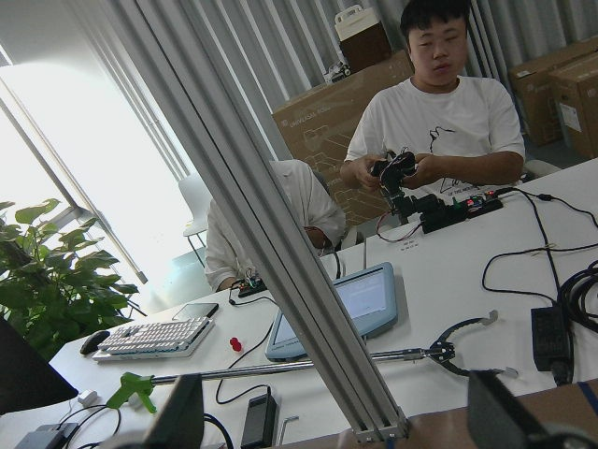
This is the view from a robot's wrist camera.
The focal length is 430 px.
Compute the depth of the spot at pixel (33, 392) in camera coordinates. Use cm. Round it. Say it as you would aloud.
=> Ninety-two centimetres.
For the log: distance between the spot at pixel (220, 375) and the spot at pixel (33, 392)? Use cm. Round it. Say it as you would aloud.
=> Forty-two centimetres.
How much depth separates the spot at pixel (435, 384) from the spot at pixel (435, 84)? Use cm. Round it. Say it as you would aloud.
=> Sixty-nine centimetres.
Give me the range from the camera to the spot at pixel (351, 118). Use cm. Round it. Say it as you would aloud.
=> Two hundred eighty-two centimetres.
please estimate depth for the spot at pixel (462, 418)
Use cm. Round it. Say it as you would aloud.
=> Fifty-three centimetres.
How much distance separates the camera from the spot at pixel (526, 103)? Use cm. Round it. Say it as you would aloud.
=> Two hundred seventy-eight centimetres.
